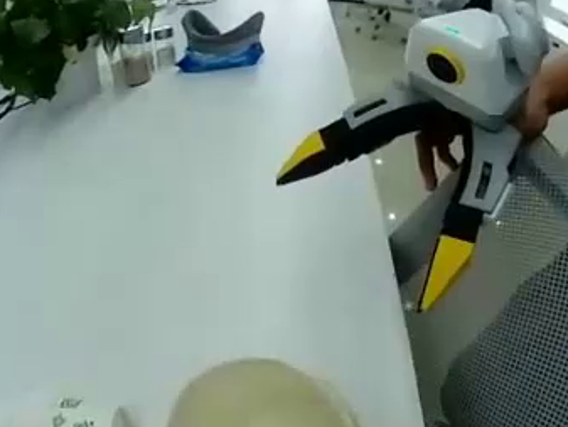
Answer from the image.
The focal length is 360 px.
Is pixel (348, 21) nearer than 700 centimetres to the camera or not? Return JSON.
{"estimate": true}
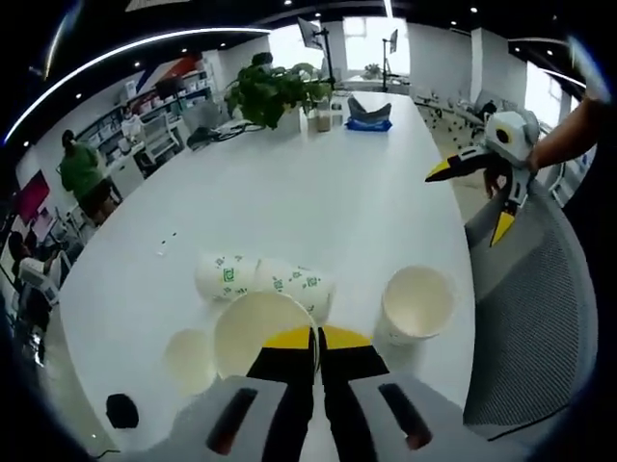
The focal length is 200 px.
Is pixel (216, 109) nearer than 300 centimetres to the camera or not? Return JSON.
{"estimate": true}
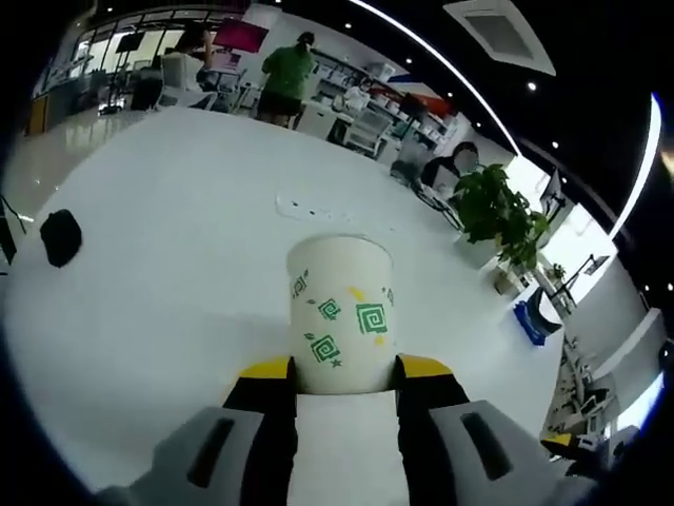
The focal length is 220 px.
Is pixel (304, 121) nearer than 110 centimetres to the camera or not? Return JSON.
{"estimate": false}
